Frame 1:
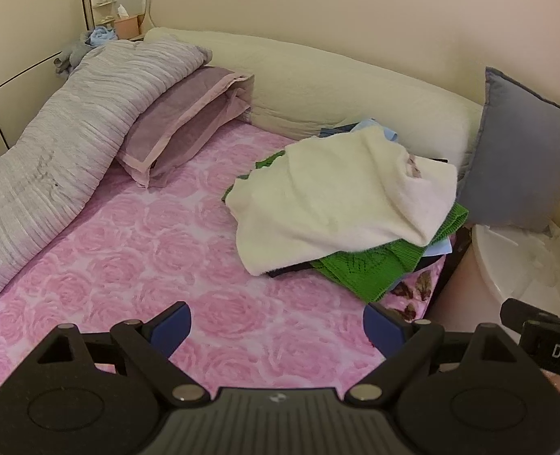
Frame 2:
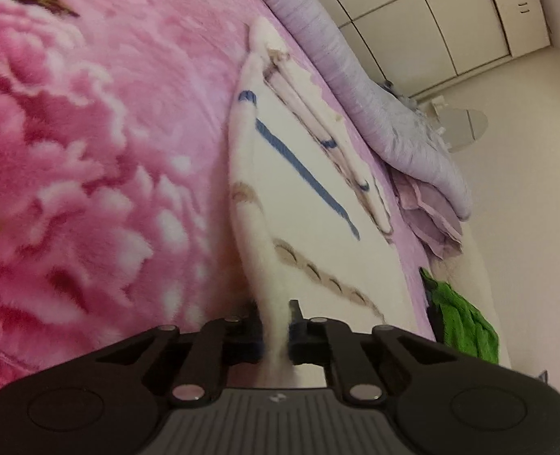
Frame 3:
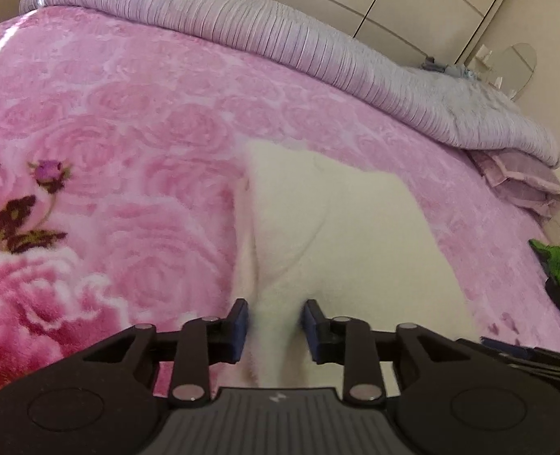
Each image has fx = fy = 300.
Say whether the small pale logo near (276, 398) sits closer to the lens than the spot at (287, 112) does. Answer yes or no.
yes

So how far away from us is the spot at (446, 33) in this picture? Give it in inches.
59.9 in

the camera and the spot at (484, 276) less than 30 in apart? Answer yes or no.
yes

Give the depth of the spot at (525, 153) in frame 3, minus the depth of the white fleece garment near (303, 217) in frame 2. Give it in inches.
21.4 in

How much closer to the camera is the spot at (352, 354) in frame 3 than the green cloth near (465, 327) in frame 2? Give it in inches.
27.2 in

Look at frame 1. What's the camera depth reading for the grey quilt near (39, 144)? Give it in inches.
27.5 in

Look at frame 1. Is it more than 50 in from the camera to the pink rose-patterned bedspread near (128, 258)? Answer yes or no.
no

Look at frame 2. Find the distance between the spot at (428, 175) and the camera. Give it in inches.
39.7 in

